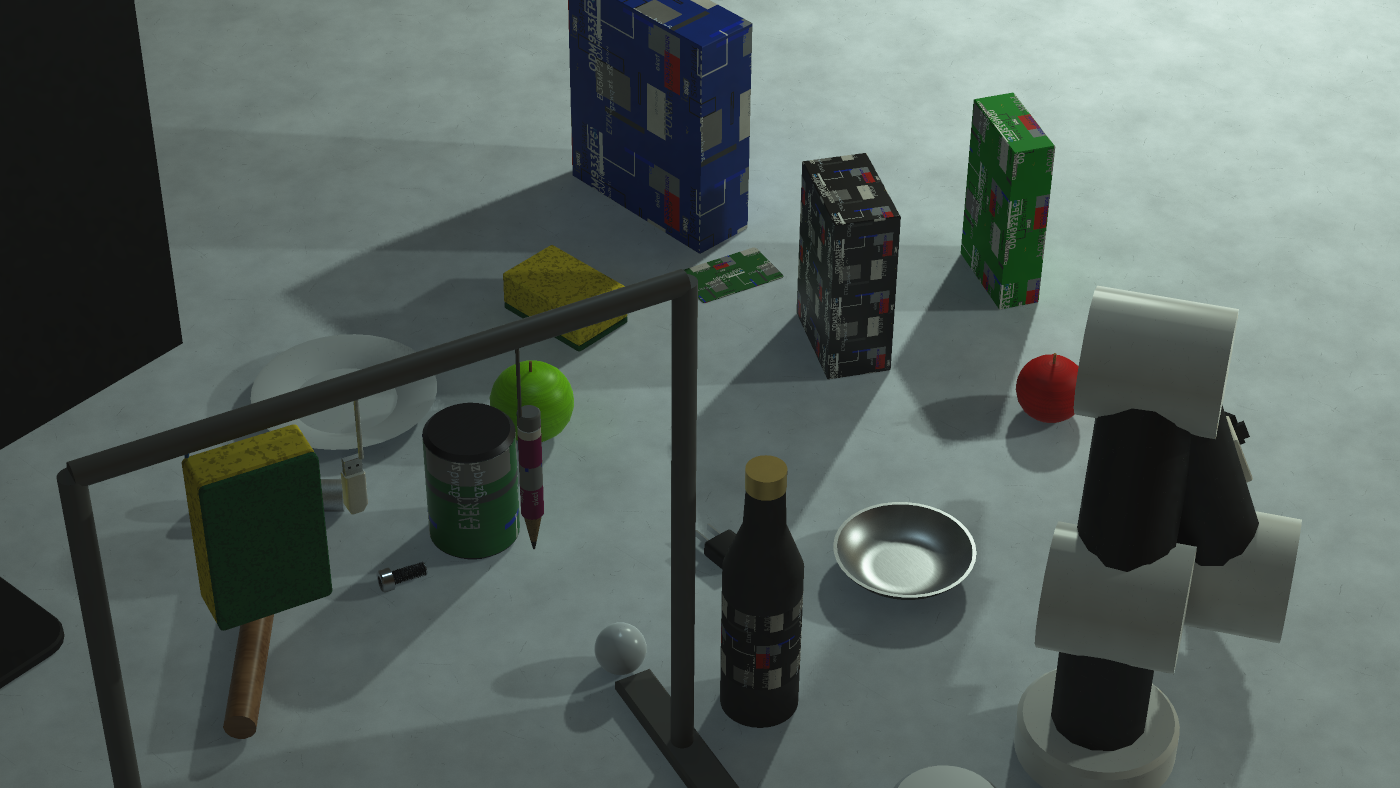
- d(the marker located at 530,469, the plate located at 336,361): 0.6 m
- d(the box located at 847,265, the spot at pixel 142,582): 0.6 m
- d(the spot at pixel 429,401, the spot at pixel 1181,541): 0.7 m
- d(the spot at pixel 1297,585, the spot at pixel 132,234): 1.0 m
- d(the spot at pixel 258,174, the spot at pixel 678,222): 0.4 m
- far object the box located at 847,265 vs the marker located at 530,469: the box
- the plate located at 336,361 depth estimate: 2.4 m
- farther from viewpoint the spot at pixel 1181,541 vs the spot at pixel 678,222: the spot at pixel 678,222
